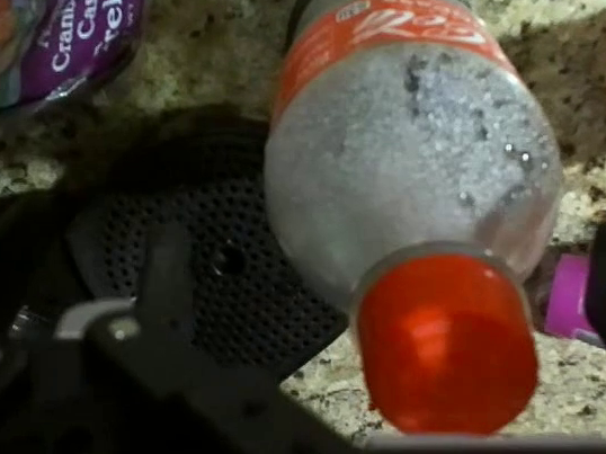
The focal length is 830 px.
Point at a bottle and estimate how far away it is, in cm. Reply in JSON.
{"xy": [410, 169], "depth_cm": 16.5}
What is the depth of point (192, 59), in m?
0.349
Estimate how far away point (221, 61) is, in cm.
34.8
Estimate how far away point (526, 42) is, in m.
0.334
